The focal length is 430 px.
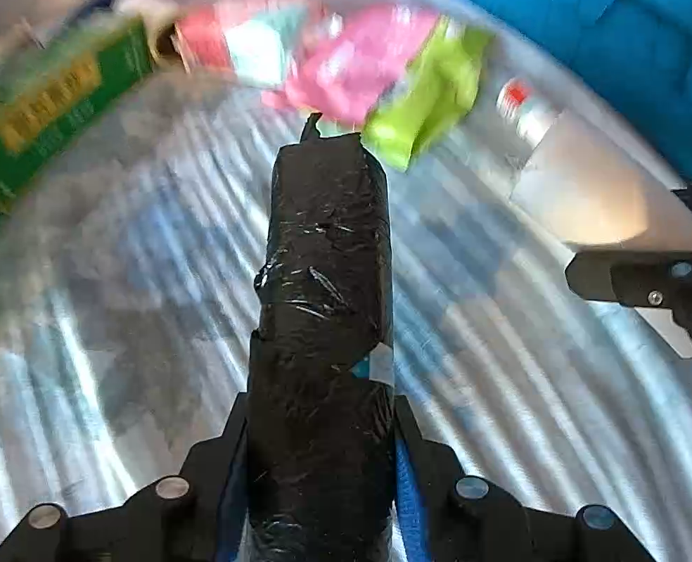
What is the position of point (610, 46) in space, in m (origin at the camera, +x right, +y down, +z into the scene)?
(0.208, -0.183, 0.256)

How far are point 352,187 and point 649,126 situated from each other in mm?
296

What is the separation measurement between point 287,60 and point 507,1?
0.232m

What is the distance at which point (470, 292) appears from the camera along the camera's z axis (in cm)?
19.1

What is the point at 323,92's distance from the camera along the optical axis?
0.821 feet

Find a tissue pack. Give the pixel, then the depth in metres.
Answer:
(250, 39), 0.248 metres

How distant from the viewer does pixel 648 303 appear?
0.138 m

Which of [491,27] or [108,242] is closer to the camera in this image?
[108,242]

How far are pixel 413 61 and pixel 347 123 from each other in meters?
0.075

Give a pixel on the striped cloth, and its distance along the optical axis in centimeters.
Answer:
(107, 368), 15.7 centimeters

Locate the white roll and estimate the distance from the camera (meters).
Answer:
(579,186), 0.157 meters

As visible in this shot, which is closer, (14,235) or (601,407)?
(601,407)

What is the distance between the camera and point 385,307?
114mm

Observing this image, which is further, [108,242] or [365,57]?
[365,57]

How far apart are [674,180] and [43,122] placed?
43.5 cm

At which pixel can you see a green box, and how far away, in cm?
[52, 116], 20.7 cm

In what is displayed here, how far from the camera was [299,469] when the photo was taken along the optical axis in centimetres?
9.1

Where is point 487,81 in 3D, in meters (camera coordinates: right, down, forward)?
(0.109, -0.152, 0.294)

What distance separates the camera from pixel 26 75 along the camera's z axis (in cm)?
19.2

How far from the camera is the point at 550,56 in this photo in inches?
12.92

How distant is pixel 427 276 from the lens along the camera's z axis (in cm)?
19.4
